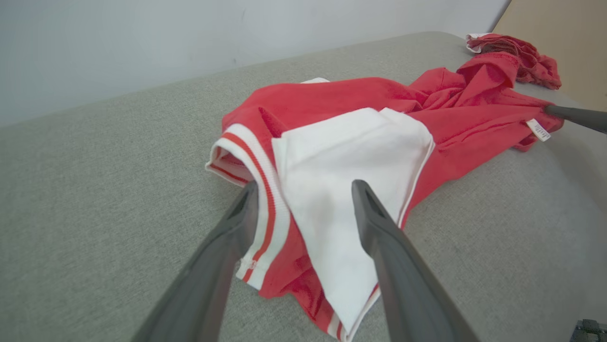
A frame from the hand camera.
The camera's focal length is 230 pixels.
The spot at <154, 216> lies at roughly 16cm from the camera.
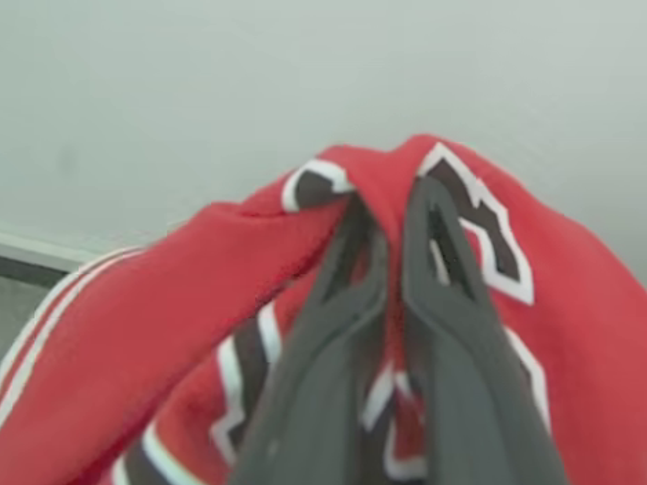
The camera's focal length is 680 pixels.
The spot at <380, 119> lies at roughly 43cm from the camera.
